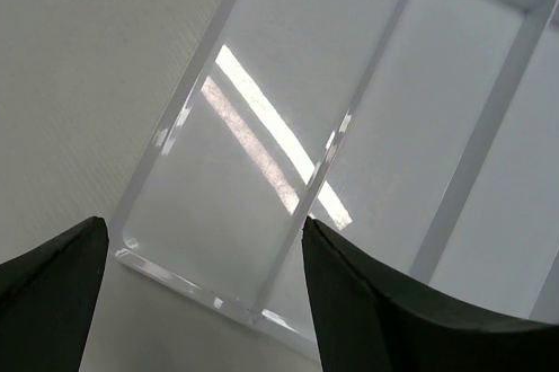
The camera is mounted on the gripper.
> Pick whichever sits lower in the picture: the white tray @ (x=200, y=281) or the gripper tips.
the white tray @ (x=200, y=281)
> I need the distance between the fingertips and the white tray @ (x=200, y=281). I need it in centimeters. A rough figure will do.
15
